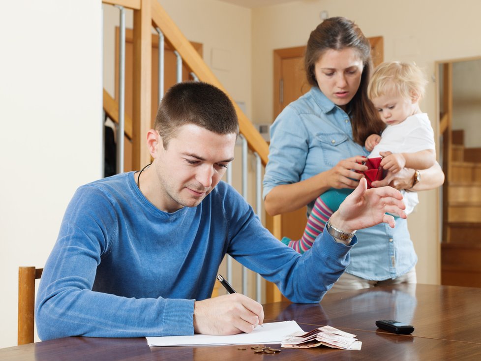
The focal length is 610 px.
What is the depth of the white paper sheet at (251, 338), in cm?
113.2
